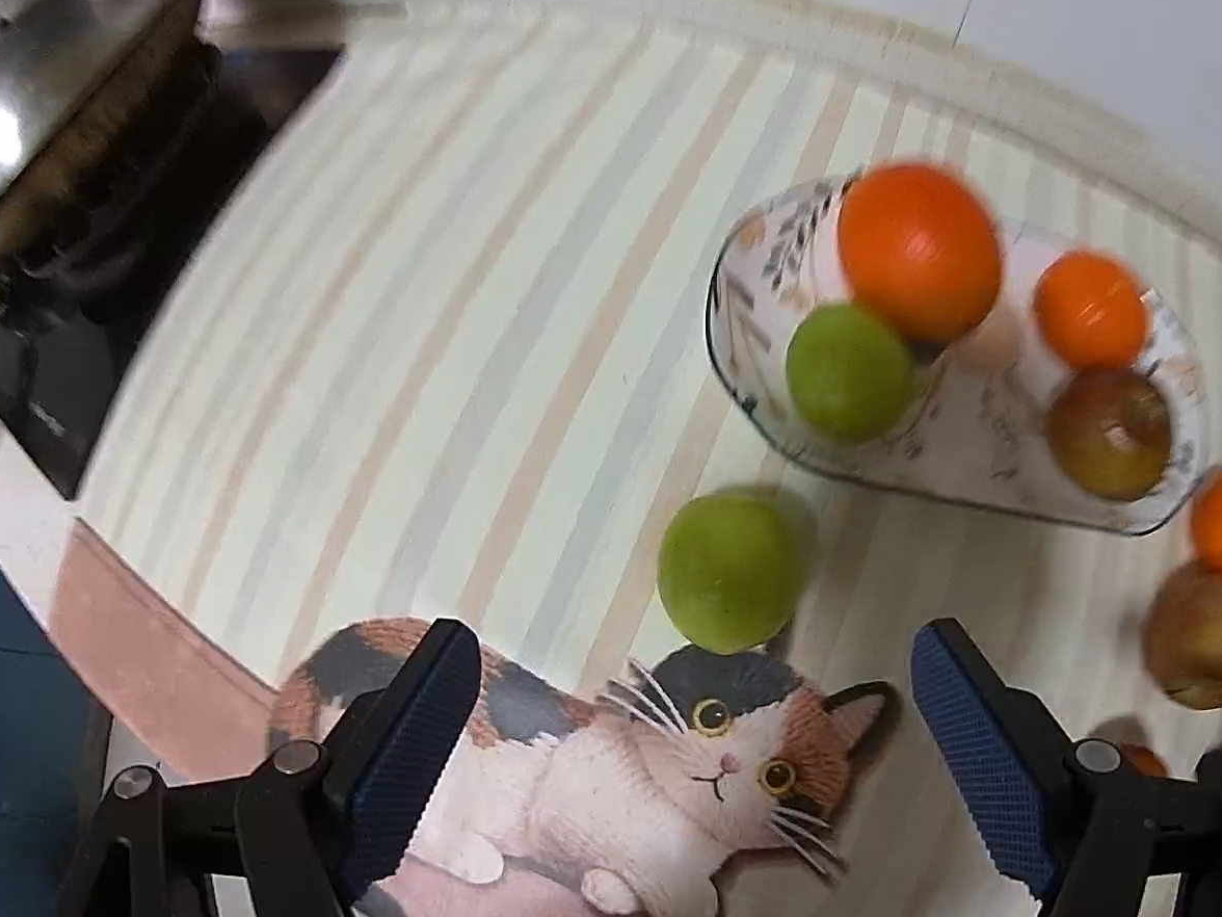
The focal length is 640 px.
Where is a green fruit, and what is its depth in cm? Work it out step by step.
Position in the image: (731, 568)
Endpoints: (729, 494), (729, 653)
Size in pixels = 653 - 494 = 159 px
Real size: about 6.0 cm
Depth = focal length * real size / size in pixels = 640 * 6.0 / 159 = 24.2 cm
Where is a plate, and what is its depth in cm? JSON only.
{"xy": [967, 445], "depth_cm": 28.2}
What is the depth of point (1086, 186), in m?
0.34
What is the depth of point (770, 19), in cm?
34.6
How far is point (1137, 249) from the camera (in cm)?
33.2
